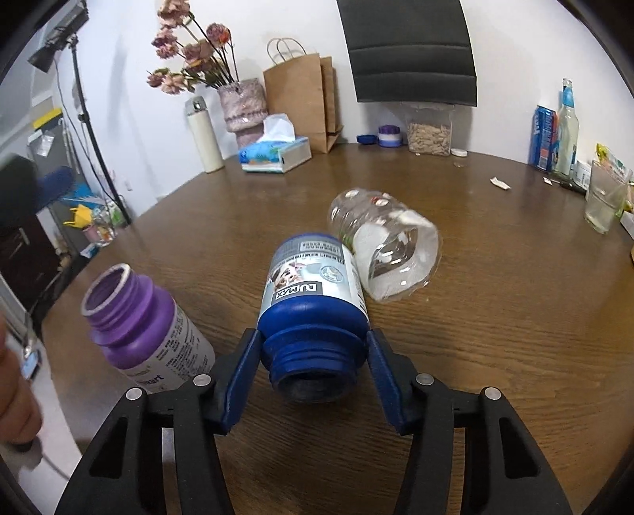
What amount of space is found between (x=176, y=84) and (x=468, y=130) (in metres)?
0.780

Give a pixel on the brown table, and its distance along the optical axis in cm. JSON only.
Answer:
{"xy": [495, 317], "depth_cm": 15.2}

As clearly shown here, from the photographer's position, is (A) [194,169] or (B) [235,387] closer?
(B) [235,387]

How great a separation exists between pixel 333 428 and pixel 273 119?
0.559 metres

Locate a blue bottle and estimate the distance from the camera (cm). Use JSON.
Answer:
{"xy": [313, 301], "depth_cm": 11.3}

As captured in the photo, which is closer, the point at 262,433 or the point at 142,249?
the point at 262,433

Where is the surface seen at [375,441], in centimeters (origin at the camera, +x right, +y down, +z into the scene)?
(3.6, 10.0, 11.3)

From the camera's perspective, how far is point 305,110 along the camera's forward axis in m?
0.506

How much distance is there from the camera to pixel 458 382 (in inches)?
4.98

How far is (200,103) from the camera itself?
1.652ft

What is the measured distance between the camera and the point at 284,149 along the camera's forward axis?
0.446 meters

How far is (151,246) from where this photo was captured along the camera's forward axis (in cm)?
35.1

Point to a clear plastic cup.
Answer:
[384, 246]

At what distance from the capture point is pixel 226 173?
57.8cm

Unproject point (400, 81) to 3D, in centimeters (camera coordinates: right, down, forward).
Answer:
(17.0, -36.8, 34.7)

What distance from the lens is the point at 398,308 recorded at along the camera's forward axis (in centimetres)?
18.3

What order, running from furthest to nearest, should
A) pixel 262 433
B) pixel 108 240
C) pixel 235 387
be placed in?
pixel 108 240 > pixel 262 433 > pixel 235 387

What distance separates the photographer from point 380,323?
0.176 metres

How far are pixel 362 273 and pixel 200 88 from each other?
0.900 metres

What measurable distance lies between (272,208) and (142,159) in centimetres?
126.2
